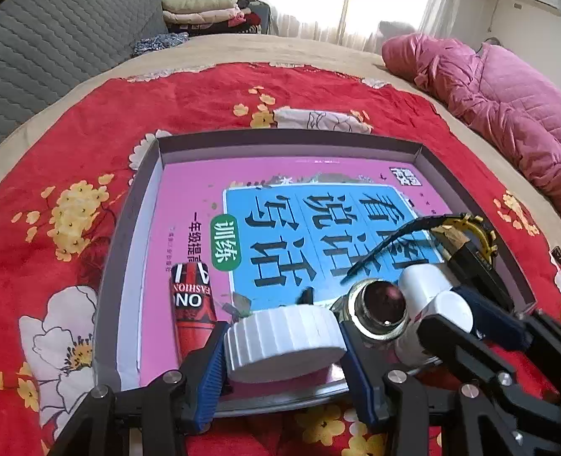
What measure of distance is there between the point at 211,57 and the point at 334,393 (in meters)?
0.850

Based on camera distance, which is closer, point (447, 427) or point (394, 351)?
point (447, 427)

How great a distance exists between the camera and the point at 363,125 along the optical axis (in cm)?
33.0

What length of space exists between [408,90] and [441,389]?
34.51 inches

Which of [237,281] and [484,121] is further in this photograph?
[484,121]

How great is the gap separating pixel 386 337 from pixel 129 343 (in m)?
0.137

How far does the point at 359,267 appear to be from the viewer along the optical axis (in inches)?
6.61

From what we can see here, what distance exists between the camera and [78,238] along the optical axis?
174 millimetres

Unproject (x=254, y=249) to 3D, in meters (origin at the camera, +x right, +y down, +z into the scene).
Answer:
(-0.018, 0.014, 0.173)

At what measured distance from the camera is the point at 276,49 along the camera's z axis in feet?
2.847

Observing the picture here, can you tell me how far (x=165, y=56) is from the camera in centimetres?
69.8

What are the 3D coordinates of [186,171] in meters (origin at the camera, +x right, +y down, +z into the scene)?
(-0.088, -0.055, 0.227)

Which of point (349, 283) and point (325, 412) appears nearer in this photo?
point (325, 412)

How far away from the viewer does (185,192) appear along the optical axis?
20.8cm

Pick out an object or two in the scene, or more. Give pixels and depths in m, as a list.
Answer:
- tray (121, 261): 0.135 m

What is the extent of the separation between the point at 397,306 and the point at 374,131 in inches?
12.59

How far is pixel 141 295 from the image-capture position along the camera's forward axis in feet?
0.456

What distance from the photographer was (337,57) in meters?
0.903
